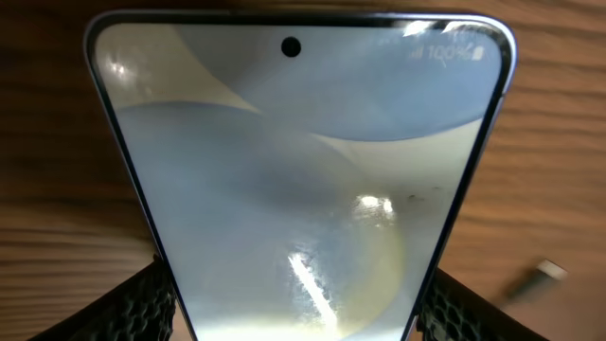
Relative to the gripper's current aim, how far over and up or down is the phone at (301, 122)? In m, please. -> right: 0.001, then up: 0.054
